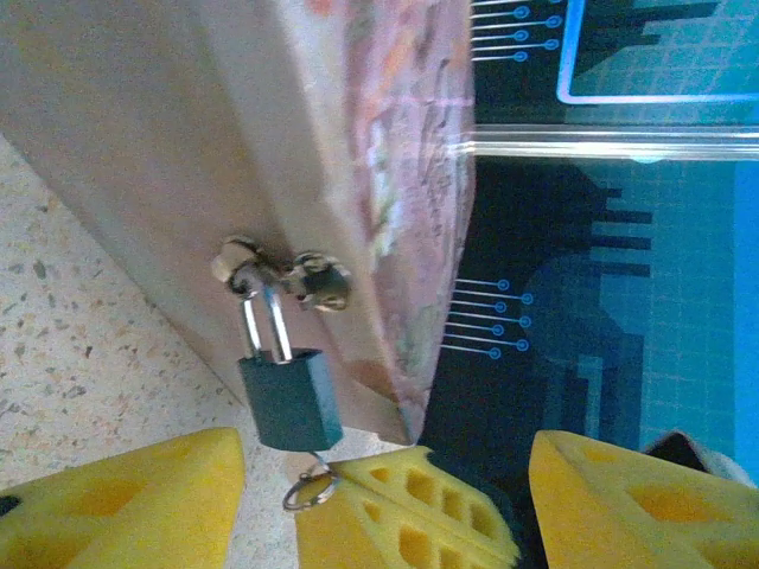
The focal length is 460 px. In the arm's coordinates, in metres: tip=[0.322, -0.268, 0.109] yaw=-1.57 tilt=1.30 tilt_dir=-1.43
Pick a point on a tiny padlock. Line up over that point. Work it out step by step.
Tiny padlock: pixel (288, 382)
Going straight down, the gripper lands at: (22, 380)
Error right in the image ≈ 0.014 m
Error up in the image ≈ 0.004 m
Image right, in the arm's axes = (cos(yaw), sin(yaw)) = (cos(-1.57), sin(-1.57)) = (0.001, -1.000)
Image up, in the arm's axes = (-sin(yaw), cos(yaw)) = (1.000, 0.001)
Move = error right × image right + error up × image up = 0.014 × (0.001, -1.000) + 0.004 × (1.000, 0.001) = (0.004, -0.014) m
Target = tip + move = (0.322, -0.268) + (0.004, -0.014) = (0.326, -0.282) m
Length of the move = √(0.004² + (-0.014)²) = 0.015 m
Lined up already (within 0.02 m)? 0.015 < 0.02, so yes
